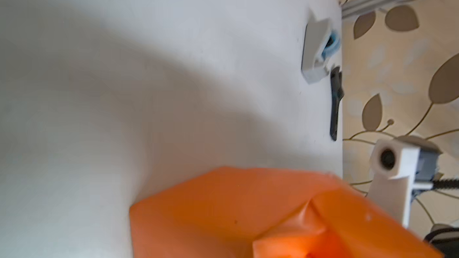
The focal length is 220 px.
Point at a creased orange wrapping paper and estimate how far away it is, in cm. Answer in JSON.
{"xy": [238, 236], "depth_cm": 11.9}
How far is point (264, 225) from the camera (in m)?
0.12
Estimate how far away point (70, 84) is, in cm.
15.2
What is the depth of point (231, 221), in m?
0.13
